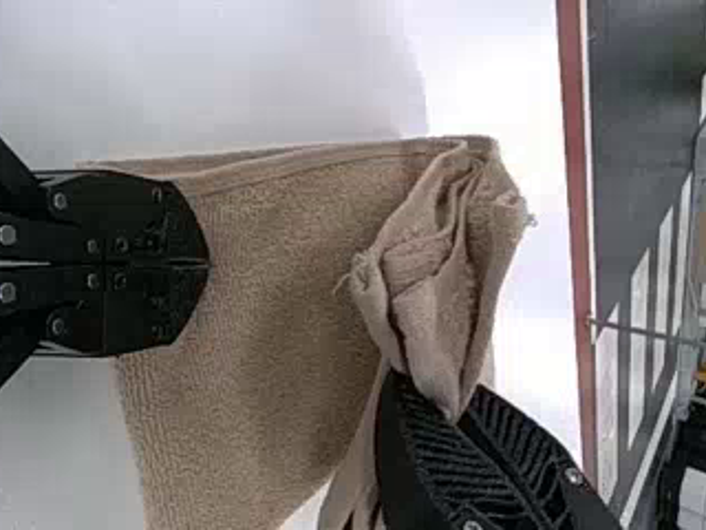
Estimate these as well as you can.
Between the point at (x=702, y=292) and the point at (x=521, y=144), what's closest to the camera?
the point at (x=521, y=144)
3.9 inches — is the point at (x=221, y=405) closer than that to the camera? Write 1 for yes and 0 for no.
0
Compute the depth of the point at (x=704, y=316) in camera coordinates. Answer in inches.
265.0 inches
